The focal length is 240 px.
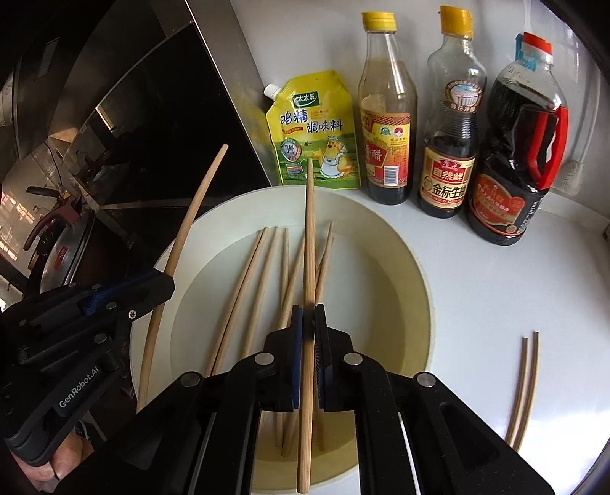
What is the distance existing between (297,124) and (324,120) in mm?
38

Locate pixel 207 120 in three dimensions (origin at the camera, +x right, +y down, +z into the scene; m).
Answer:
(-0.128, -0.181, 0.246)

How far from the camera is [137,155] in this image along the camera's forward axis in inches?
13.63

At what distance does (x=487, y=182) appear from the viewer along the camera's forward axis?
0.190 metres

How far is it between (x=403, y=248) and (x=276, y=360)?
0.142 meters

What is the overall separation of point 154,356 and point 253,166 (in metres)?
0.275

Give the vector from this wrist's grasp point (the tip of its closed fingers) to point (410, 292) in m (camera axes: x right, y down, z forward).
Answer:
(0.085, -0.009, 0.050)

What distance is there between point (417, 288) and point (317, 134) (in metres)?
0.242

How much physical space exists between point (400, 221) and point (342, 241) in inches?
3.66

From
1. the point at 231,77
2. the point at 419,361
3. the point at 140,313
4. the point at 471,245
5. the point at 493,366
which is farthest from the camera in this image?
the point at 471,245

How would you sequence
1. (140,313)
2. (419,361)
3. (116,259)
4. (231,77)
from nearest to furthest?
(140,313), (419,361), (231,77), (116,259)

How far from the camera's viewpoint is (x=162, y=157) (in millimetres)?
333

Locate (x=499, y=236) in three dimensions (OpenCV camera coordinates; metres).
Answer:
(0.237, -0.028, 0.215)

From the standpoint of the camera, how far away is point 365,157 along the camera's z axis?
262 millimetres

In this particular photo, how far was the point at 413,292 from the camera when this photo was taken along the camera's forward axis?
0.572ft

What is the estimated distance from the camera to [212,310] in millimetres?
249

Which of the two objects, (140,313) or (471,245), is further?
(471,245)

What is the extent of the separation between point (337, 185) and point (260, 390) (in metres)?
0.310

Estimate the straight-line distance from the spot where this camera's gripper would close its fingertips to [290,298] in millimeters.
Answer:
99

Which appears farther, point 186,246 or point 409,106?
point 186,246

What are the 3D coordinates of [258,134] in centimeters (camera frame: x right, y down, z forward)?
(-6.5, -17.1, 28.3)

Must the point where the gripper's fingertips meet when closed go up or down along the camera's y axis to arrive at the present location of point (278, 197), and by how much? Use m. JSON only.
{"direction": "up", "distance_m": 0.105}

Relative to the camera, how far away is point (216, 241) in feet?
0.927

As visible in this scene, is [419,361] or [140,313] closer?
[140,313]

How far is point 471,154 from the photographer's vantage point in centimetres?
18.3

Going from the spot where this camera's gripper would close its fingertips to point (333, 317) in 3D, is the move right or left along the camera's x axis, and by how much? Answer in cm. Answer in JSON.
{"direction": "right", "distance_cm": 2.4}

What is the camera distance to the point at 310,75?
0.237 m
